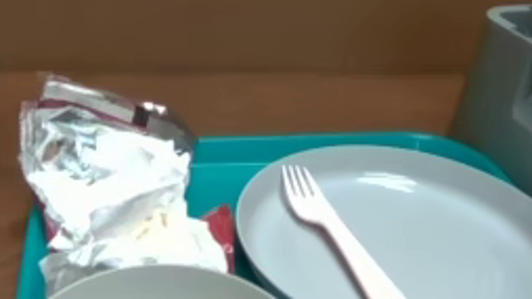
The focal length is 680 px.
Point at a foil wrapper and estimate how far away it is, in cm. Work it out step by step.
Position in the image: (107, 147)
Edge pixels: (31, 186), (189, 167)
Apparent size = √((189 − 31)² + (186 − 167)²) = 159 px
Real size ≈ 8.9 cm
Depth = focal length × real size ÷ apparent size = 680 × 8.9 ÷ 159 = 38.1 cm
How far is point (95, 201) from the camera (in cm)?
35.5
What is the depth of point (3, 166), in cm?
46.9
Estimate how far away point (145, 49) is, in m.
0.616
